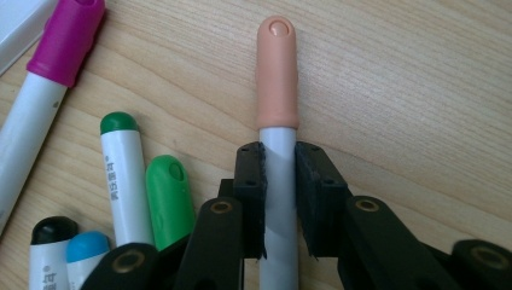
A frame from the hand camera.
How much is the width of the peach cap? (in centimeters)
About 1.3 cm.
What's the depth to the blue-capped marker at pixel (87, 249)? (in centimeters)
About 10.4 cm.
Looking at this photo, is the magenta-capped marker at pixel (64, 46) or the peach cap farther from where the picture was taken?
The magenta-capped marker.
